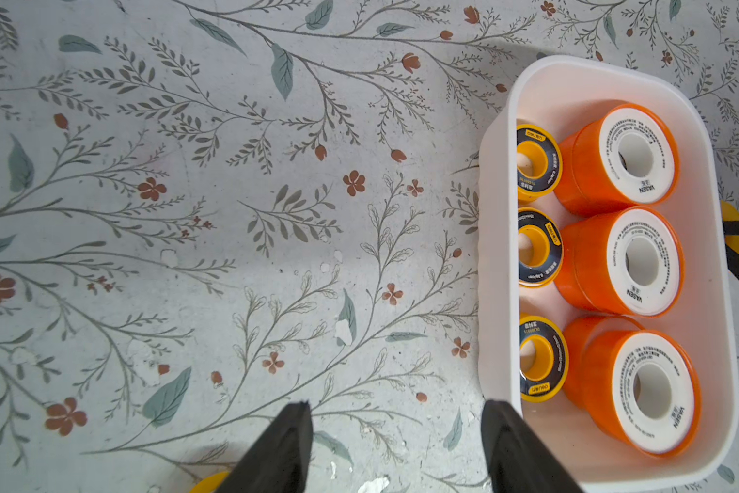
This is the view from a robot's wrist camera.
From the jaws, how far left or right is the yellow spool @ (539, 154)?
0.103 metres to the right.
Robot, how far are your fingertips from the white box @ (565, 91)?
0.237 metres.
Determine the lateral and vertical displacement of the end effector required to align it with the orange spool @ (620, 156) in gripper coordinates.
0.162 metres to the right, 0.027 metres up.
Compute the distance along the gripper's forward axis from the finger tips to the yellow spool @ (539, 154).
0.188 metres.
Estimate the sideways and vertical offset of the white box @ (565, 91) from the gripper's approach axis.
0.117 metres to the right, 0.069 metres up.
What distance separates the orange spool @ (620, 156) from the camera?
0.246 metres.
